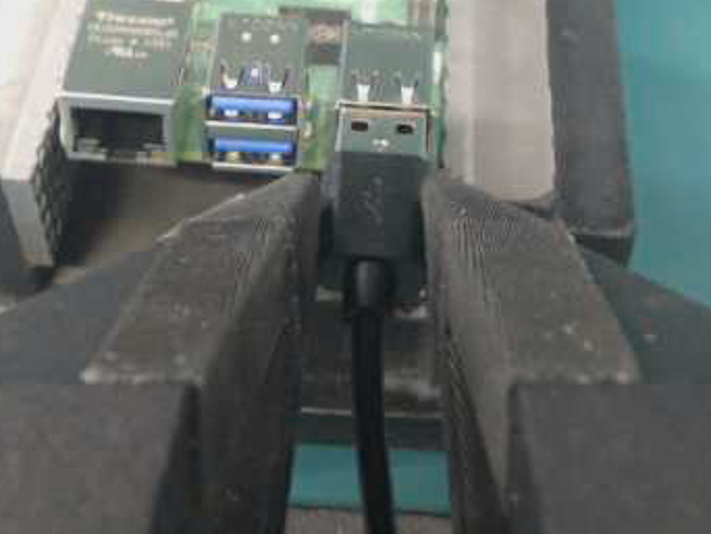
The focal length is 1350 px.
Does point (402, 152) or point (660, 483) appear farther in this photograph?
point (402, 152)

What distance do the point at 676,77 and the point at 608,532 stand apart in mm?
216

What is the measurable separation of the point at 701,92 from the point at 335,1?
0.102 metres

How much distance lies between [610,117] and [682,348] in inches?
4.47

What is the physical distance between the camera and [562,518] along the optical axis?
7.8 centimetres

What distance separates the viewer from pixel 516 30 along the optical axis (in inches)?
8.19

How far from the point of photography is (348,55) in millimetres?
185

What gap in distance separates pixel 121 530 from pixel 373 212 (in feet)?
0.331

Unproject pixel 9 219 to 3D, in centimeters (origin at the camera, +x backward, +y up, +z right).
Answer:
(-19.0, 0.7, -4.9)

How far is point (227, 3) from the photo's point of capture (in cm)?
20.7

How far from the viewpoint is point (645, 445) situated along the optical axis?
0.278ft

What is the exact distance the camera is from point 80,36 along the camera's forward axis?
0.186 metres

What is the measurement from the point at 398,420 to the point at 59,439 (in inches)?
5.45

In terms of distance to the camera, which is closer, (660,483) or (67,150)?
(660,483)

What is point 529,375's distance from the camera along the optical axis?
94 millimetres

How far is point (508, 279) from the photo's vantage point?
0.113 m

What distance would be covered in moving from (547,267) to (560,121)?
94mm

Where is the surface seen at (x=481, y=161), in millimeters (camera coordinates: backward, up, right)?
(-192, 15, 18)

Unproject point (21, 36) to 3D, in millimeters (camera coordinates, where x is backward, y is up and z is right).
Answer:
(-200, 34, -49)

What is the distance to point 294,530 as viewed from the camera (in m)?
0.205
